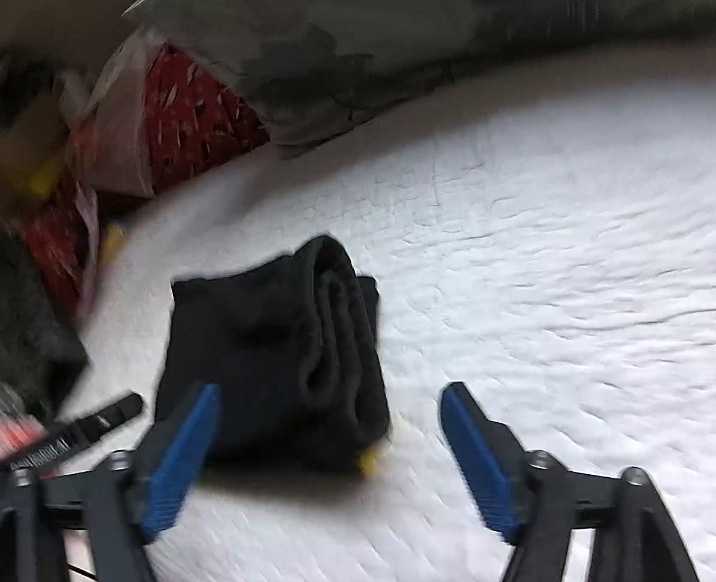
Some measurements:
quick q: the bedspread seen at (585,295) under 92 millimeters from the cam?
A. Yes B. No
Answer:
B
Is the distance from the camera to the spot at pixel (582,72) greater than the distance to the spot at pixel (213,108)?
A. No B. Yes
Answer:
A
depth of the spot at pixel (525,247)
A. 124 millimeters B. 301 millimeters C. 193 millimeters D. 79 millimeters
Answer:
C
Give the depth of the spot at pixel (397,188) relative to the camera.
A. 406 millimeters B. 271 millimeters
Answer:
B
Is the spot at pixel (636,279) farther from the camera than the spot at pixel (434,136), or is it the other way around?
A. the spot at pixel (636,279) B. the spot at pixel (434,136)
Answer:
B
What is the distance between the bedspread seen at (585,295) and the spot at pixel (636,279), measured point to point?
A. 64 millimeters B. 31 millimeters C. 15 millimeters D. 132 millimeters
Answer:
B
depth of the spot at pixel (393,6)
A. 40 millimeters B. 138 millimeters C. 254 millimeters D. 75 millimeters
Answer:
C
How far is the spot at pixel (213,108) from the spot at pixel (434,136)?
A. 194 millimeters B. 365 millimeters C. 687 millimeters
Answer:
B
